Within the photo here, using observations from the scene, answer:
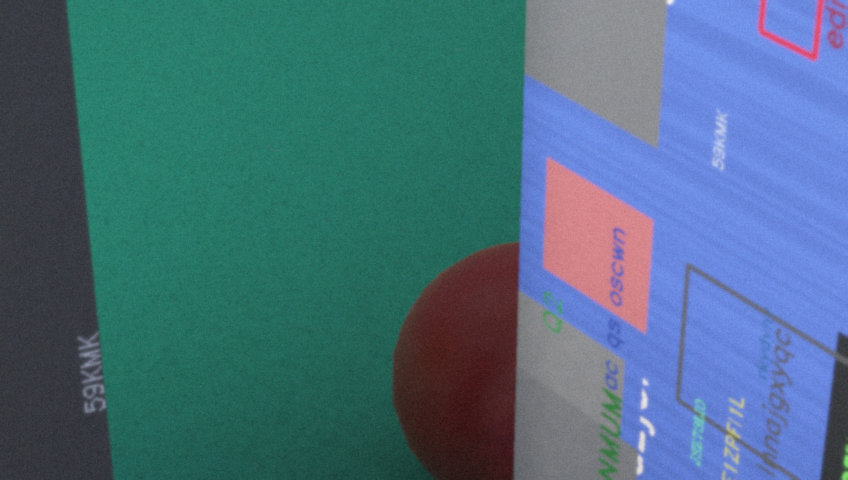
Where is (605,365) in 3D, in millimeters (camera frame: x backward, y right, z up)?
(-370, 30, -21)

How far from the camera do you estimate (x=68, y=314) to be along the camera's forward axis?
0.333m

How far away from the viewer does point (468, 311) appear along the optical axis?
1.473ft

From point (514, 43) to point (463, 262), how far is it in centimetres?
20.3

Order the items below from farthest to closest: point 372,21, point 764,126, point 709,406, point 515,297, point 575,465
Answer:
point 372,21 > point 515,297 > point 575,465 > point 709,406 > point 764,126

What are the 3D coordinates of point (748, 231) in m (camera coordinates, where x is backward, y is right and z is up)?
(-0.329, 0.048, 0.001)

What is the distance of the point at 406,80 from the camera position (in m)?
0.638

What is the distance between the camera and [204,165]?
23.55 inches

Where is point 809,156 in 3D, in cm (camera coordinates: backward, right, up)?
(-31.3, 5.5, 1.2)

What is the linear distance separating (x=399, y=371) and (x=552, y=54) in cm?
12.5

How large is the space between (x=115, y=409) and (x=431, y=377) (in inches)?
3.66

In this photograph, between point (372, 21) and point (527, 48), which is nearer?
point (527, 48)

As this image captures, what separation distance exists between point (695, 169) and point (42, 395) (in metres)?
0.105

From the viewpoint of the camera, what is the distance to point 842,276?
31.6 cm

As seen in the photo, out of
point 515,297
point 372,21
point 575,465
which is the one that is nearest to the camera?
point 575,465

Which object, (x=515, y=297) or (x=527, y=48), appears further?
(x=515, y=297)

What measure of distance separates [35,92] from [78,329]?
0.137ft

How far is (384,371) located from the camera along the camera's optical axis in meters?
0.519

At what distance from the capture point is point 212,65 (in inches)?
25.44

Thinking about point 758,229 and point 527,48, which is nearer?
point 758,229

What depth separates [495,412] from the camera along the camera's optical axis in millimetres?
441

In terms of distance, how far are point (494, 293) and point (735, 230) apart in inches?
4.86

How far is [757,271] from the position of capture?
1.085 feet
